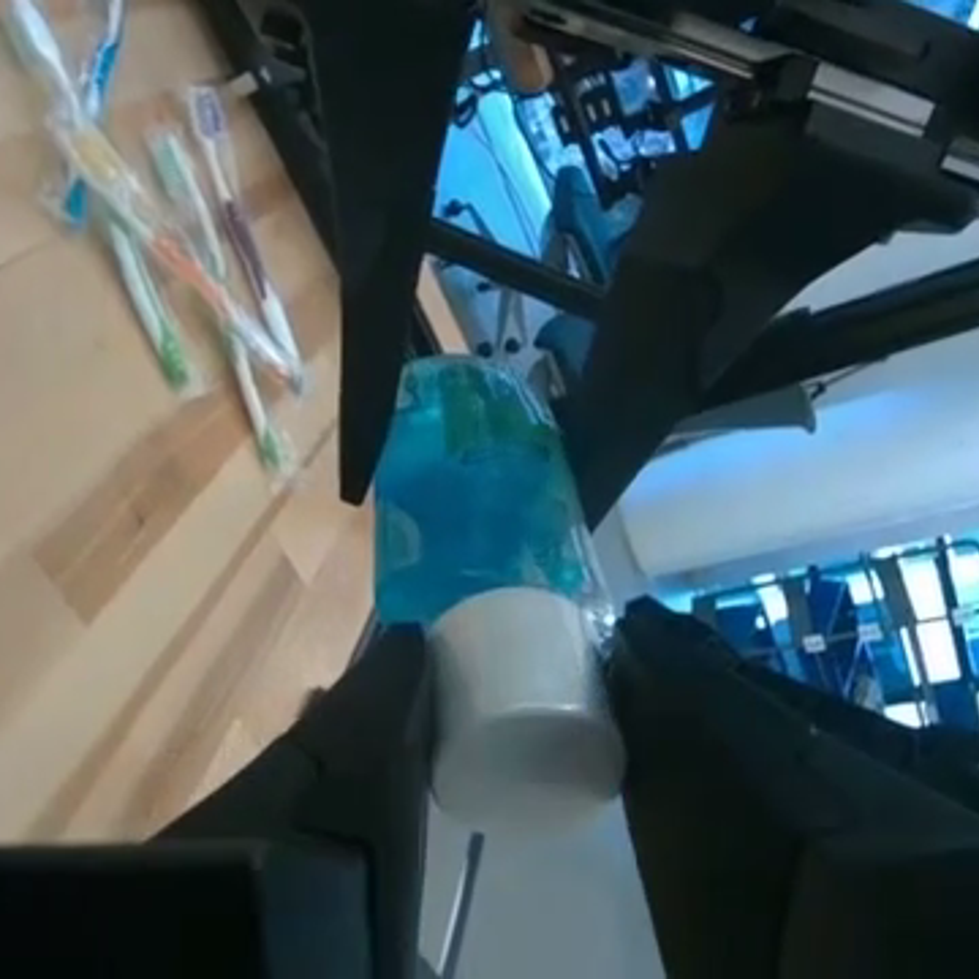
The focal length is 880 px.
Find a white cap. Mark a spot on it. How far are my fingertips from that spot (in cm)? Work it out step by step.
Where the fingertips would meet: pixel (527, 652), depth ~ 11.0 cm
White cap: pixel (528, 738), depth ~ 9.5 cm
Ahead = object depth - fingertip depth = 9.5 - 11.0 = -1.5 cm
Right of the fingertips ~ -0.1 cm
Down from the fingertips ~ 0.7 cm
Total distance = sqrt(ahead**2 + right**2 + down**2) = sqrt((-1.5)**2 + (-0.1)**2 + 0.7**2) = 1.7 cm
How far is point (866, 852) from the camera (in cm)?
5.5
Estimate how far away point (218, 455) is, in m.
0.46
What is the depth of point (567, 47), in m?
0.14
